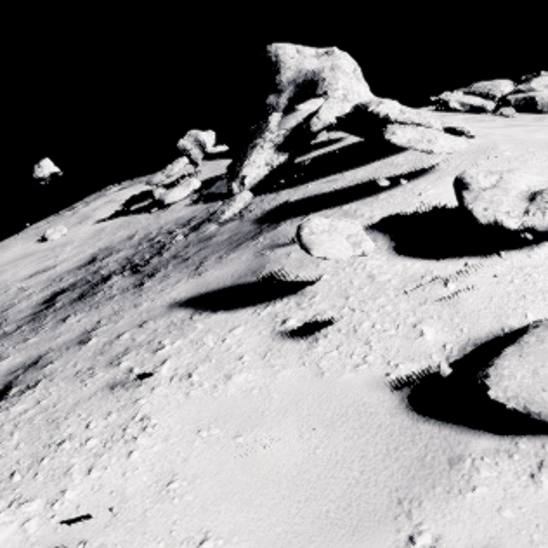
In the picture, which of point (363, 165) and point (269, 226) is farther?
point (363, 165)

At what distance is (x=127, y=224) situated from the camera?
10.1m

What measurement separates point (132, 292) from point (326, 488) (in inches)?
149

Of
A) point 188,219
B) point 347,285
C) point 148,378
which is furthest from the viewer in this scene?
point 188,219

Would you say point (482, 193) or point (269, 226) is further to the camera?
point (269, 226)

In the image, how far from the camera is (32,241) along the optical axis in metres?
12.1

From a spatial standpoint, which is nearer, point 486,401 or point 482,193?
point 486,401

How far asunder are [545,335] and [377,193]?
3707 mm

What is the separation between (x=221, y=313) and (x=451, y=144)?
10.6 feet

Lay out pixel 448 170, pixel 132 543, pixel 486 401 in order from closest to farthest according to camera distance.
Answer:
pixel 132 543 → pixel 486 401 → pixel 448 170

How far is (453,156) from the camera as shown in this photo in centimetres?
664

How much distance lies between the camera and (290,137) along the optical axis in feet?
30.7

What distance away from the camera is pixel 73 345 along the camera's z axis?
4.60 meters

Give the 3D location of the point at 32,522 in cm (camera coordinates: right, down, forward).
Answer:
(-112, 115, 252)

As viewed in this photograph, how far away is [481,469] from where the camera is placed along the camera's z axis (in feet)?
7.69

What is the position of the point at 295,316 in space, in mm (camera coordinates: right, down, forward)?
(143, 288, 3768)

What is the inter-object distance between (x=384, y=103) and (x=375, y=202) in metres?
1.83

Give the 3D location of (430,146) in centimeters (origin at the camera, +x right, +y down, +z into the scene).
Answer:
(156, -128, 560)

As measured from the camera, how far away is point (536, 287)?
11.6ft

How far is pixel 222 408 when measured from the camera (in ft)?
9.91

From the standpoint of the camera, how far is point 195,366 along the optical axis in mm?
3439

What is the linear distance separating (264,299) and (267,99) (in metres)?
11.1

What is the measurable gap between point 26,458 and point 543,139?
6.82m
